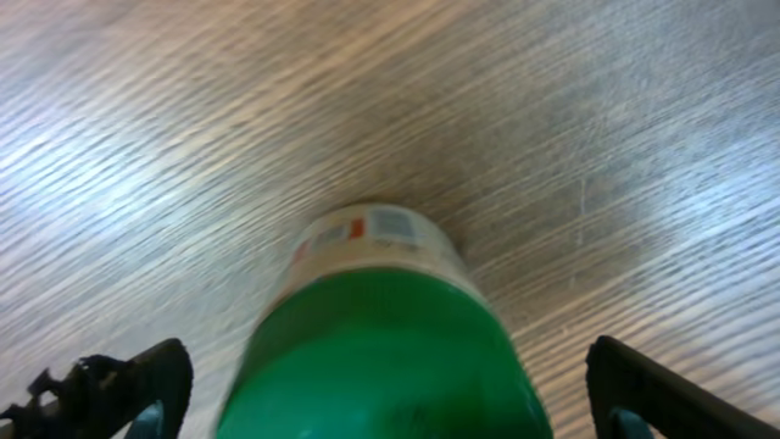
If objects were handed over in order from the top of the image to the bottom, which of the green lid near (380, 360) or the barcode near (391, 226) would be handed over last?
The green lid.
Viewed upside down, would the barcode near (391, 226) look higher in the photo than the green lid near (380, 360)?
No.
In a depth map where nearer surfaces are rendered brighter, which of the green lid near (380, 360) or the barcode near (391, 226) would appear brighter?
The green lid.
